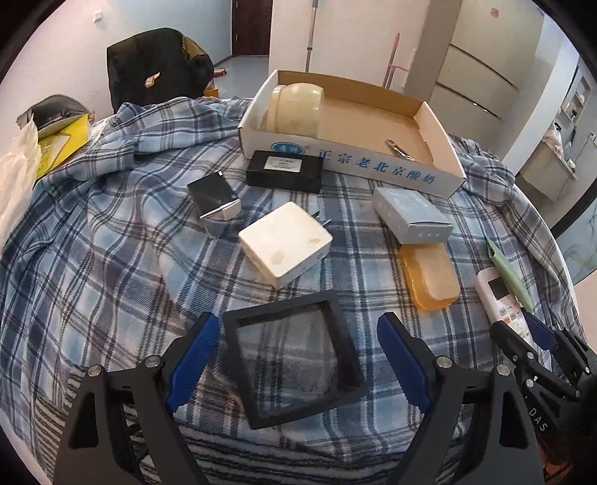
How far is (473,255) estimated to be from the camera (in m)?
0.189

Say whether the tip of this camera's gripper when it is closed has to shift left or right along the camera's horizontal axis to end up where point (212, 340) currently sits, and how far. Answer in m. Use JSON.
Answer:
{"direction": "left", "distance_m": 0.039}

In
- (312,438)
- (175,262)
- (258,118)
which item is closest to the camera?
(312,438)

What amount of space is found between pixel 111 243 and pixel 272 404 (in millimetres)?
181

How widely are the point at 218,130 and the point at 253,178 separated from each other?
11.1 cm

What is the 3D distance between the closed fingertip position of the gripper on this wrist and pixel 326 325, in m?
0.025

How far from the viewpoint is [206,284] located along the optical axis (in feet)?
0.495

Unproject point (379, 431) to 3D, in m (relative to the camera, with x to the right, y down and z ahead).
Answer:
(0.052, 0.115, 0.107)

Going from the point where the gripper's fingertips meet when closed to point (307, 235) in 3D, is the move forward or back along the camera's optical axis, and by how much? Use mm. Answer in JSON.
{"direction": "forward", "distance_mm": 22}

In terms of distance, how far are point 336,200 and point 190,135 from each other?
0.188 metres

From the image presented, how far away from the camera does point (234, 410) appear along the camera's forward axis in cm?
11.0

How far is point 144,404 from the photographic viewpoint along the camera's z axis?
0.045m

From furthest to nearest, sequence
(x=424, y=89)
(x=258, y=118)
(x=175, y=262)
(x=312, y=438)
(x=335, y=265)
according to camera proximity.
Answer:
(x=424, y=89) > (x=258, y=118) > (x=335, y=265) > (x=175, y=262) > (x=312, y=438)

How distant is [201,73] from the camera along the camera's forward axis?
0.891 meters

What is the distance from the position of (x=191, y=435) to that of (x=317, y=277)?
136 mm

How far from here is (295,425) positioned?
105 millimetres

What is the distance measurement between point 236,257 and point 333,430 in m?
0.135

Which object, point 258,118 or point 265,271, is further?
point 258,118

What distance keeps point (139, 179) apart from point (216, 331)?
178 mm

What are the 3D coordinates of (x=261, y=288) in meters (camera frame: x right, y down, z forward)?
(-0.026, 0.025, 0.153)

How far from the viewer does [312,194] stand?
0.200 meters

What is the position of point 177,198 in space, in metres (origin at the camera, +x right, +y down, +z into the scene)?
(-0.112, -0.049, 0.186)

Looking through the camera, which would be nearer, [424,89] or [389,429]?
[389,429]

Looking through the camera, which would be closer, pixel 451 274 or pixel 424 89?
pixel 451 274

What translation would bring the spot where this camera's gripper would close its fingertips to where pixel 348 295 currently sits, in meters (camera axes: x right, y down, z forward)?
(0.035, -0.004, 0.026)

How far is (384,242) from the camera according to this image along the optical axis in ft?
0.604

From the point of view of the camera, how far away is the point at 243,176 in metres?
0.207
